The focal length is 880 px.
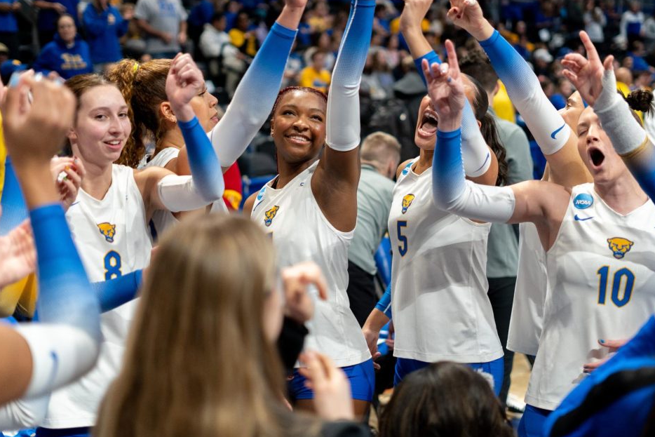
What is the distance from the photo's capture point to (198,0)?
49.2ft

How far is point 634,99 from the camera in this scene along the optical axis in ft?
11.1

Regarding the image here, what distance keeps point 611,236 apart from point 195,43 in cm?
1106

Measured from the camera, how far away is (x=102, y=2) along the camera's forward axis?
10621 mm

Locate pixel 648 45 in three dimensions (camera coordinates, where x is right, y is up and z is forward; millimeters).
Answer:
(7017, 3773, 19200)

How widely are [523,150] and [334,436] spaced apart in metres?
3.91

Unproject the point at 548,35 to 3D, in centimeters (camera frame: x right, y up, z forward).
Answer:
(464, 384, 1845)

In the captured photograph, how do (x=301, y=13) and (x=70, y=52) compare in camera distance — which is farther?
(x=70, y=52)

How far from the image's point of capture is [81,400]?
2.68 metres

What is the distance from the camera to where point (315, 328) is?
3044mm

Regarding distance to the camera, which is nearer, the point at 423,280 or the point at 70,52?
the point at 423,280

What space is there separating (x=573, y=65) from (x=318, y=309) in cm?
117

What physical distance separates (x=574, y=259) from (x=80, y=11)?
9595 millimetres

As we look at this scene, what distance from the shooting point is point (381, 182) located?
5170 mm

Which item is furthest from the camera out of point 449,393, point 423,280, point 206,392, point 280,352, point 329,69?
point 329,69

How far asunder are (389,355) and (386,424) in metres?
2.80

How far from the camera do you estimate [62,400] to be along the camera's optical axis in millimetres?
2673

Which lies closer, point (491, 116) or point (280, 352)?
point (280, 352)

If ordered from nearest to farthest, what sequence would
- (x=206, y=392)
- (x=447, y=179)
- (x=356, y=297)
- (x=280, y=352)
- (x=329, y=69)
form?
1. (x=206, y=392)
2. (x=280, y=352)
3. (x=447, y=179)
4. (x=356, y=297)
5. (x=329, y=69)

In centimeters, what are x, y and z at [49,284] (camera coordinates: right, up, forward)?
(-50, -12, 159)

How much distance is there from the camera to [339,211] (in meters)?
3.06

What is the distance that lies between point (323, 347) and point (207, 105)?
3.71ft

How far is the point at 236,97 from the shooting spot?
285 cm
